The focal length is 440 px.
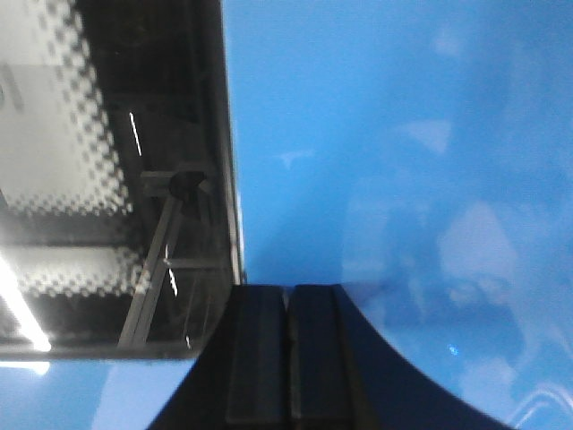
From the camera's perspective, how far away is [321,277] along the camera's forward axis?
107 millimetres

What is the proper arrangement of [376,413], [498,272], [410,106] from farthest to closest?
[498,272] > [410,106] > [376,413]

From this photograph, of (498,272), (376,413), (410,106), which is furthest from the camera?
(498,272)

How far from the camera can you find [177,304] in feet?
0.393

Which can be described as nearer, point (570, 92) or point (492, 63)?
point (492, 63)

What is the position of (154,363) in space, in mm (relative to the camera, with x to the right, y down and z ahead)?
(-38, 47, 128)

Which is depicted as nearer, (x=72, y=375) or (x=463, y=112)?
(x=463, y=112)

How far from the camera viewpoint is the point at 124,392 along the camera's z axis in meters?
0.135

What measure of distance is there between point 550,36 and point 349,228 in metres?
0.052

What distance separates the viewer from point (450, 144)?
0.288 feet

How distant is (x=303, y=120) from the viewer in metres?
0.086

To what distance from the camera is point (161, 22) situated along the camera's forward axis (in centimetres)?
7.9

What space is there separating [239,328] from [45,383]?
86 millimetres

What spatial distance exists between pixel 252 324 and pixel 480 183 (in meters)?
0.055

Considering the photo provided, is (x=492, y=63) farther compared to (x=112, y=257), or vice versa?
(x=112, y=257)

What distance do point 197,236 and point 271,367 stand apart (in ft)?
0.140

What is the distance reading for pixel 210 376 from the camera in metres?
0.073

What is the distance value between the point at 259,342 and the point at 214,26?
57 millimetres

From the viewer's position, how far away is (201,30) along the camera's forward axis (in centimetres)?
8.0

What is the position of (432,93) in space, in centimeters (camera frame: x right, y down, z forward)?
(2.7, -2.0, 8.2)

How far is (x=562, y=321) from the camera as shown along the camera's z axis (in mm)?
113

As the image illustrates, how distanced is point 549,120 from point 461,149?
0.016 metres

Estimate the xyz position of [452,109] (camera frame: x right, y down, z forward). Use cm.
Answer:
(3.1, -1.7, 8.4)
